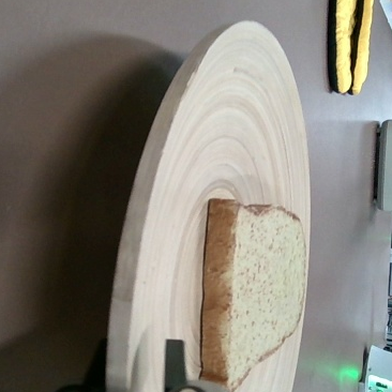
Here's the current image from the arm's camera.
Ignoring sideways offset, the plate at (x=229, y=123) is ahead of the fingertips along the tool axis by 0.079 m.
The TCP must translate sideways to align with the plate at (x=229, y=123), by 0.045 m to the right.
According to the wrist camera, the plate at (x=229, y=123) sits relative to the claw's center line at 0.112 m up.
